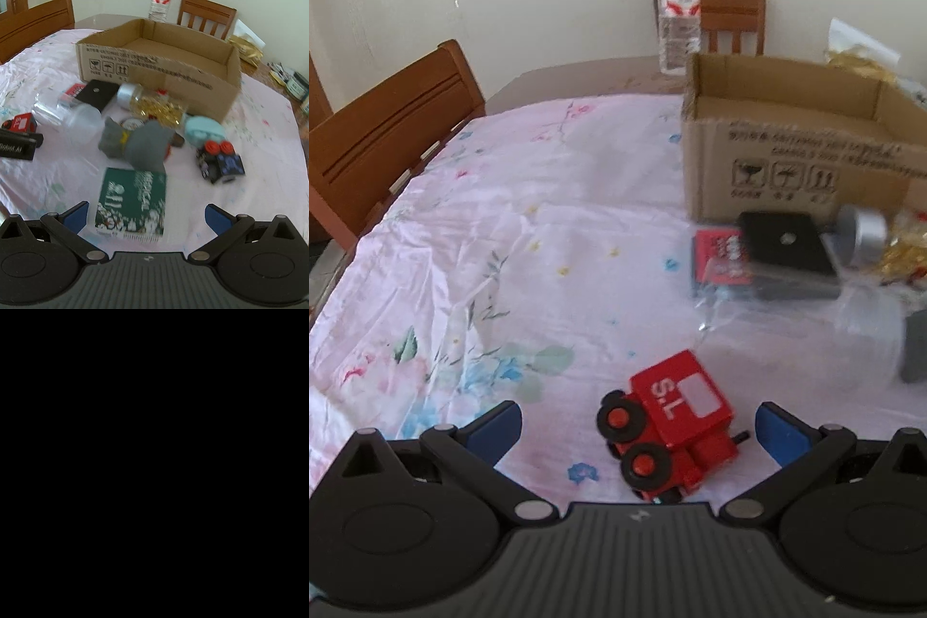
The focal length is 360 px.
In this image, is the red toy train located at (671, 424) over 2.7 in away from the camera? yep
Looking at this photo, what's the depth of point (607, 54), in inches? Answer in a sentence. From where the picture was taken, point (607, 54) is about 43.2 in away.
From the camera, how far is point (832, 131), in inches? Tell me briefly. The distance between the lens and point (832, 131) is 6.3 in.
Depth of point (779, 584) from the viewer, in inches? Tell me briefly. Along the camera's viewing axis, point (779, 584) is 1.4 in out.
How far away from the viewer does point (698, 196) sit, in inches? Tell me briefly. The distance from the camera to point (698, 196) is 8.5 in.
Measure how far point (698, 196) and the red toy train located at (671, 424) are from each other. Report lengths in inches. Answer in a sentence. The real-world distance between point (698, 196) and the red toy train located at (671, 424) is approximately 5.8 in.
